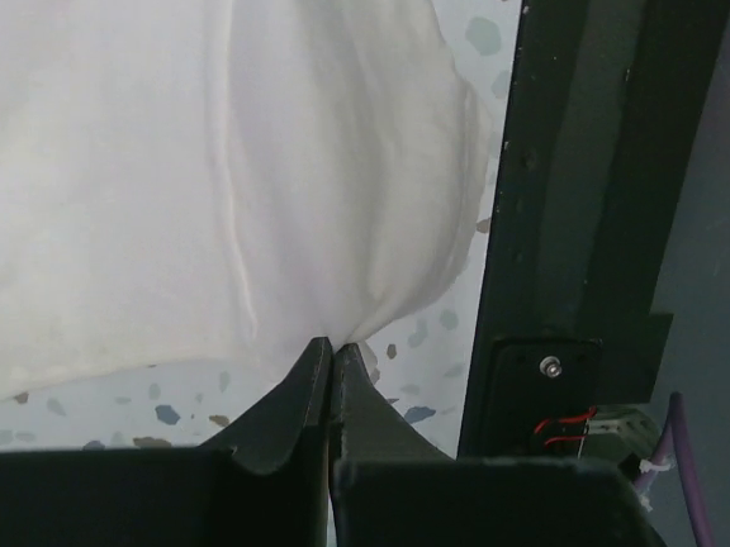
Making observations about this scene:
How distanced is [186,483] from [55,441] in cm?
32.5

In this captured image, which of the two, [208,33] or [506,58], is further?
[506,58]

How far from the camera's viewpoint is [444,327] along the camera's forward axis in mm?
303

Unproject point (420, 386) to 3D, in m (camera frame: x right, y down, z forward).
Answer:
(0.035, 0.072, 0.315)

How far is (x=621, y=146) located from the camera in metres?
0.273

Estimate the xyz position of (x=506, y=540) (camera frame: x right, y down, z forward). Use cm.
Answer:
(0.9, 1.6, 3.0)

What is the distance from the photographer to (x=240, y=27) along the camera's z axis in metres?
0.226

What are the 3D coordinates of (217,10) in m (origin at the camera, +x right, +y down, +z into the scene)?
(-0.069, -0.122, 0.226)

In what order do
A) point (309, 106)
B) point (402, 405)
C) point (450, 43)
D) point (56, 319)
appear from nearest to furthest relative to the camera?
1. point (309, 106)
2. point (450, 43)
3. point (56, 319)
4. point (402, 405)

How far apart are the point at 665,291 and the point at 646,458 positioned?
130mm

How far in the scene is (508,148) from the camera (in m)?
0.269

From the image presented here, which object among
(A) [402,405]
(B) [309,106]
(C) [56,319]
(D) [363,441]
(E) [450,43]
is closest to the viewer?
(D) [363,441]

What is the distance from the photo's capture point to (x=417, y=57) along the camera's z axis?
0.788 ft

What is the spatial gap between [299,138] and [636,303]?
0.231 metres

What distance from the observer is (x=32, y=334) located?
268 millimetres

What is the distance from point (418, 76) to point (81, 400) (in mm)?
262

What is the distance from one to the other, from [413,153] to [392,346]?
119 millimetres

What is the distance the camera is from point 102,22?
22.4 cm

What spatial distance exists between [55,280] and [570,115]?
0.954 ft

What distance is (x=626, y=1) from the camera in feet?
0.811

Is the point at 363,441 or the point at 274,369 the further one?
the point at 274,369

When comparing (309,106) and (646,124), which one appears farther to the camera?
(646,124)

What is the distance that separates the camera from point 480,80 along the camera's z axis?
0.840 feet
